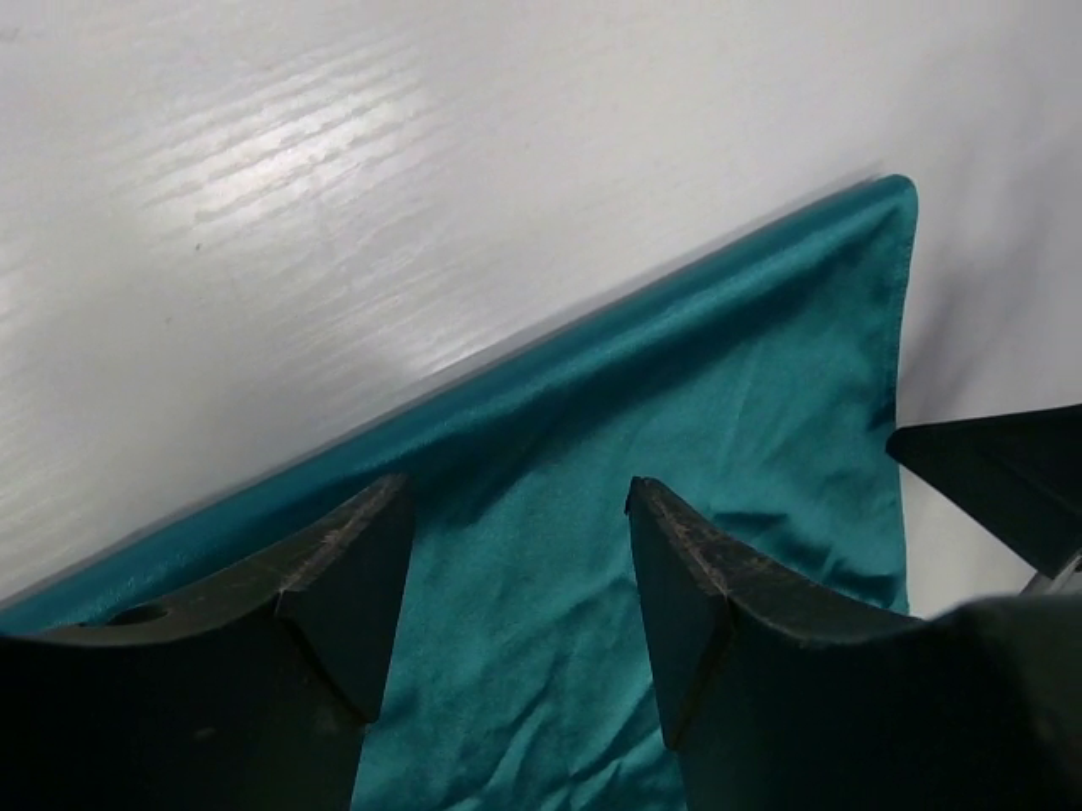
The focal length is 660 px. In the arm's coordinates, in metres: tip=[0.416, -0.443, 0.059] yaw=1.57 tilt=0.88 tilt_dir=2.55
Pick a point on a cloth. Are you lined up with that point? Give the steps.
Cloth: at (734, 384)
Going straight down, the gripper lands at: (450, 454)
Gap right in the picture ≈ 0.116 m
Gap up in the picture ≈ 0.007 m
Picture right, in the arm's axes = (cos(yaw), sin(yaw)) = (cos(1.57), sin(1.57)) = (0.001, 1.000)
Picture up, in the arm's axes = (-sin(yaw), cos(yaw)) = (-1.000, 0.001)
Move = gap right × picture right + gap up × picture up = 0.116 × (0.001, 1.000) + 0.007 × (-1.000, 0.001) = (-0.007, 0.116) m
Goal = tip + move = (0.416, -0.443) + (-0.007, 0.116) = (0.409, -0.327) m
Distance to move = √((-0.007)² + 0.116²) = 0.116 m
Lined up (within 0.02 m)? 0.116 ≥ 0.02, so no
